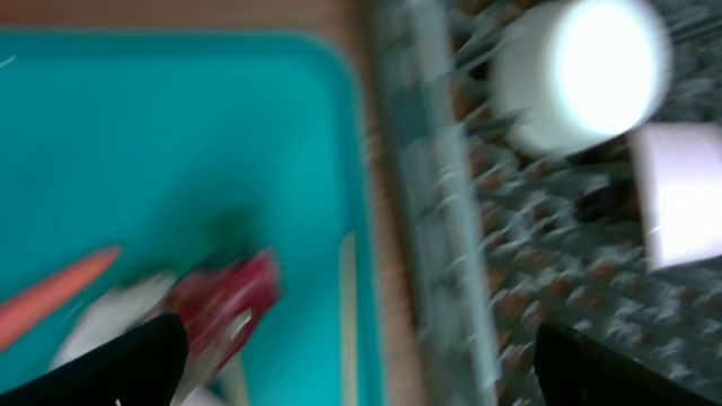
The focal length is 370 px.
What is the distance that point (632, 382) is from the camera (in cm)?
6.3

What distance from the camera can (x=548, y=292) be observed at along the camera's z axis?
1.125ft

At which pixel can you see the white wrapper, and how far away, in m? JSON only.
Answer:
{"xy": [113, 327], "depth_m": 0.233}

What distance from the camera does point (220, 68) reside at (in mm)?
268

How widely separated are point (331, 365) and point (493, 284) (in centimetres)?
15.8

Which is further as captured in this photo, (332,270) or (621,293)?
(621,293)

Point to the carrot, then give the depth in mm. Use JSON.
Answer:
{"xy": [56, 299], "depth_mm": 233}

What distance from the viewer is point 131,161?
25.5cm

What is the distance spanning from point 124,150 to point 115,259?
7.7cm

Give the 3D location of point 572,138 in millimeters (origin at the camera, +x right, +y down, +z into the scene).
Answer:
(149, -47, 258)

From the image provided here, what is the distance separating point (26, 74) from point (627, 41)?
0.40 m

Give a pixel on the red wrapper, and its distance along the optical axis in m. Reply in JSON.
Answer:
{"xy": [231, 310], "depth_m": 0.242}

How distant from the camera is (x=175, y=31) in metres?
0.26

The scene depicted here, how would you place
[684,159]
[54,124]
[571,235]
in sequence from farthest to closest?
[571,235] > [684,159] > [54,124]

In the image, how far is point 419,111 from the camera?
22.6 cm

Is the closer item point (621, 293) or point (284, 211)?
point (284, 211)

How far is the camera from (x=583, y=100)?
0.807 ft

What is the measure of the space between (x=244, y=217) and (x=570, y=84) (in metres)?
0.25

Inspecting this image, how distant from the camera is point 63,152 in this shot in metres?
0.24

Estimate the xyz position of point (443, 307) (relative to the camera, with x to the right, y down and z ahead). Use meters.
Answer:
(0.058, 0.073, 0.260)
